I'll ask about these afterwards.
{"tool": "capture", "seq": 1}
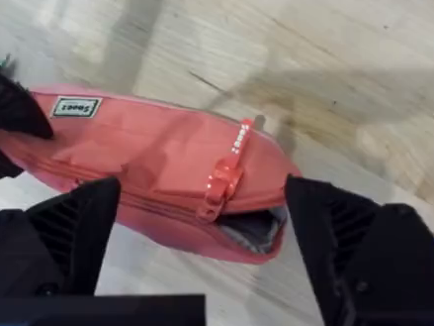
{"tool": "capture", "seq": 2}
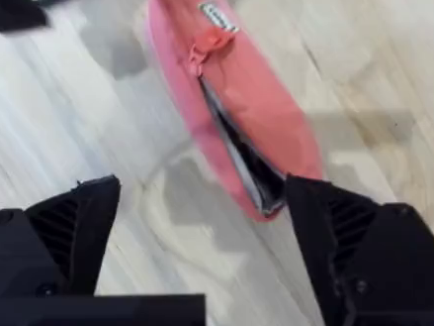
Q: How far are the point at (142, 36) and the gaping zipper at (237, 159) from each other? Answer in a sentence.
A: The direct distance between the point at (142, 36) and the gaping zipper at (237, 159) works out to 17.1 centimetres.
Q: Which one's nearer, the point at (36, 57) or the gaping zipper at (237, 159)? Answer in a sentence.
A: Out of the point at (36, 57) and the gaping zipper at (237, 159), closest to the camera is the gaping zipper at (237, 159).
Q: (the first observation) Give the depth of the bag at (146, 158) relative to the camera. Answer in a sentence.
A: The estimated depth of the bag at (146, 158) from the camera is 23.9 centimetres.
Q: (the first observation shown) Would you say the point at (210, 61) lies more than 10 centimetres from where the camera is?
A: yep
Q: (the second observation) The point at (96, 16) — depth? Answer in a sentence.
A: The estimated depth of the point at (96, 16) from the camera is 35.8 centimetres.
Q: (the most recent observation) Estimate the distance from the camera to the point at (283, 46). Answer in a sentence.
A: The point at (283, 46) appears at a camera distance of 34.6 centimetres.
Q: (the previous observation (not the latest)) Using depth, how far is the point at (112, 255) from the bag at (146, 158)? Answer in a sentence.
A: The estimated distance from the bag at (146, 158) to the point at (112, 255) is 12.9 centimetres.
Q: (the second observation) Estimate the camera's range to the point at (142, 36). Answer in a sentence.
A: The z-distance from the camera to the point at (142, 36) is 35.7 centimetres.
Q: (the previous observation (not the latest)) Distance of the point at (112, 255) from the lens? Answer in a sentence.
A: The distance from the camera to the point at (112, 255) is 32.2 centimetres.
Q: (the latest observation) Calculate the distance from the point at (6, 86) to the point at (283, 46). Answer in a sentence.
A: Between the point at (6, 86) and the point at (283, 46), the distance is 29.2 centimetres.
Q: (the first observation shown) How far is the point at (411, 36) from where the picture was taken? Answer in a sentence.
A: Looking through the camera, the point at (411, 36) is about 27.0 centimetres away.
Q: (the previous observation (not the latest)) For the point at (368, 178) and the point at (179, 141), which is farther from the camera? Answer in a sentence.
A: Of the point at (368, 178) and the point at (179, 141), the one farther from the camera is the point at (368, 178).
